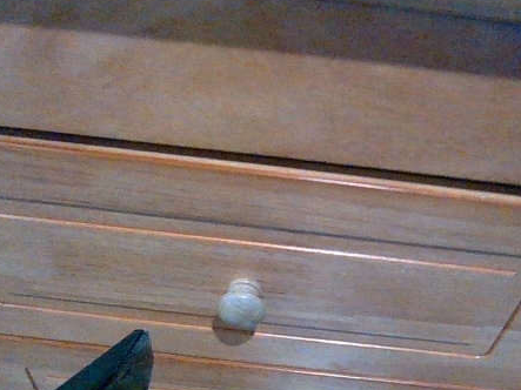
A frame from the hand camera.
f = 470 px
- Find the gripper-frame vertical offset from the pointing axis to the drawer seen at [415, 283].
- down 2.3 inches
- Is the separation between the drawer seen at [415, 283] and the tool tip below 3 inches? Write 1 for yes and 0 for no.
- 0
